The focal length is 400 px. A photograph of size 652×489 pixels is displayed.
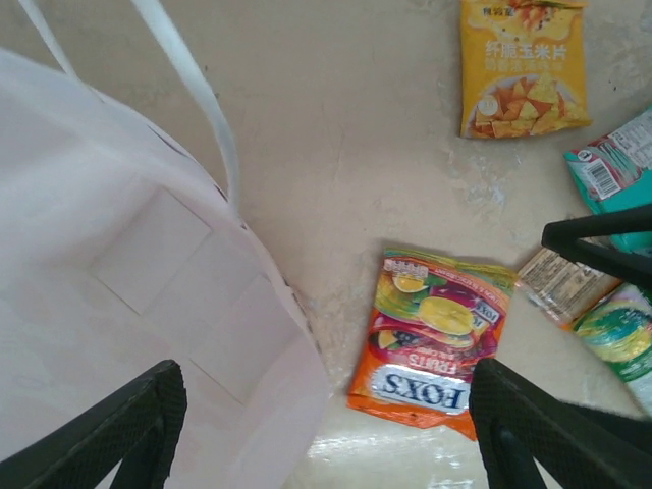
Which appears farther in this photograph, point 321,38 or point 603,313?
point 321,38

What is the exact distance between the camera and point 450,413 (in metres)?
0.37

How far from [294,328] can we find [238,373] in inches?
2.80

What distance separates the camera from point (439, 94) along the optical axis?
16.29 inches

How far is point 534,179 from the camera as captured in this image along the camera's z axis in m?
0.41

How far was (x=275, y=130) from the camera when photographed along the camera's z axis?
410 mm

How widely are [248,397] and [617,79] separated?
1.661 feet

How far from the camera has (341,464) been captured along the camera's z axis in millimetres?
388

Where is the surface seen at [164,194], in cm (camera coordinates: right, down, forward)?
(-16.0, -4.9, 40.4)

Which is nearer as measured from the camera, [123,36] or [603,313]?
[603,313]

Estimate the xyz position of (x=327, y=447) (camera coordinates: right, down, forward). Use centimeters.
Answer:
(0.6, 20.3, 38.9)

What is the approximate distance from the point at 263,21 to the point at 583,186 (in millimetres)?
367

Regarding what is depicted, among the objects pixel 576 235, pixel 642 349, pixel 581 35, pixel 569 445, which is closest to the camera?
pixel 569 445

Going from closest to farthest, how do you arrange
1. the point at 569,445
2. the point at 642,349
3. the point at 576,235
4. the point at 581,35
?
the point at 569,445 < the point at 576,235 < the point at 642,349 < the point at 581,35

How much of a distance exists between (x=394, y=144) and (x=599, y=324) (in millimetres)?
259

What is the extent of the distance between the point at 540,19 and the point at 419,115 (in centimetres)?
15.4

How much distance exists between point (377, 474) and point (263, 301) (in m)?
0.20

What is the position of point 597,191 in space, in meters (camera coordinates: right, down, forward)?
(0.265, -0.049, 0.378)

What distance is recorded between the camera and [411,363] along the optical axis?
369mm

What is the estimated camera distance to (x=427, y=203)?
40.6 cm

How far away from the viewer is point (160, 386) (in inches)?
3.39

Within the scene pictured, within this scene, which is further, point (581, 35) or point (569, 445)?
point (581, 35)

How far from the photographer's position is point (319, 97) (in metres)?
0.41
